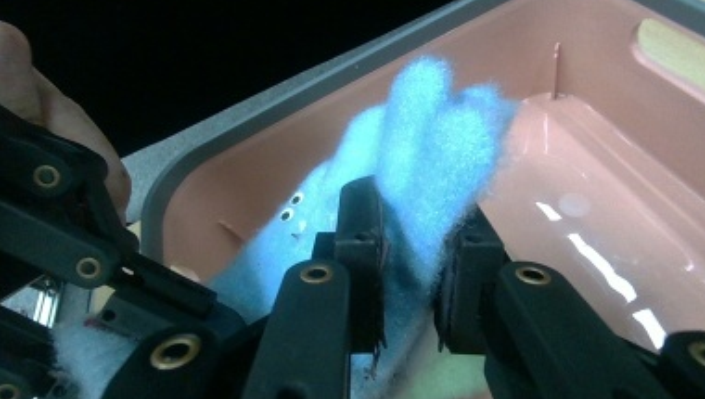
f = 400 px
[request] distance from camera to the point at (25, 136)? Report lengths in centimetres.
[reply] 8.5 cm
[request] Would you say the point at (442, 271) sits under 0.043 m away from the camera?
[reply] Nope
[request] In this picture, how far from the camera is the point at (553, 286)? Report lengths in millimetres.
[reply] 67 mm
